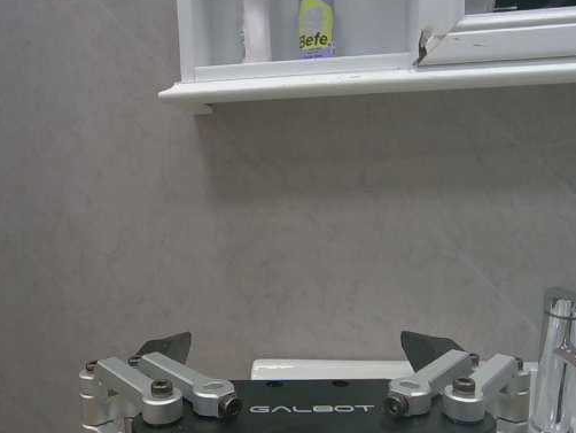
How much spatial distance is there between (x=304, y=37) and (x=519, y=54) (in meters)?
0.241

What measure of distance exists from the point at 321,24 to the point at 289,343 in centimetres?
44.0

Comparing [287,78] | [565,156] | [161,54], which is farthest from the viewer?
[161,54]

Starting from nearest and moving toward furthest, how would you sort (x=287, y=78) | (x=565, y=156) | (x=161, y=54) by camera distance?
(x=287, y=78) < (x=565, y=156) < (x=161, y=54)

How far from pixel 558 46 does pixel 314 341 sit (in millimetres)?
474

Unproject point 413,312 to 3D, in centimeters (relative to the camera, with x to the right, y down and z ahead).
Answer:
(18.0, 13.9, 64.8)

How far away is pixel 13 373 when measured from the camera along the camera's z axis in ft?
2.387

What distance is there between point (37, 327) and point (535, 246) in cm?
76.6

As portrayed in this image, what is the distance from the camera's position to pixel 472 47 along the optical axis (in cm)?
49.9

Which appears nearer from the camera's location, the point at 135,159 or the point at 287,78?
the point at 287,78

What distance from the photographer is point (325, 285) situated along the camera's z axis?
658 millimetres

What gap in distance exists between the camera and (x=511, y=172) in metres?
0.616

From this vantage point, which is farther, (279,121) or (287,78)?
(279,121)

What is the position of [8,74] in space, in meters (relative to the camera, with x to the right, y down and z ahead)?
(-0.426, -0.217, 0.680)

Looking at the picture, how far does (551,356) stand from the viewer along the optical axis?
1.804 ft

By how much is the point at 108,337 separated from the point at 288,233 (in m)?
0.336

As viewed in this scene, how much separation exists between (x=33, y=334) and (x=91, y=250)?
0.180 m

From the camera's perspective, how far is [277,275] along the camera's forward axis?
66.4cm

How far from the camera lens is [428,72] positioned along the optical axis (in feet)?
1.653

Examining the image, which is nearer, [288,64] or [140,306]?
[288,64]

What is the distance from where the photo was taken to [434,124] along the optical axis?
0.621m

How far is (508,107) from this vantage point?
0.609 metres

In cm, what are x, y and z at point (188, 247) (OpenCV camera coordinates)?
(-15.0, 4.7, 67.4)
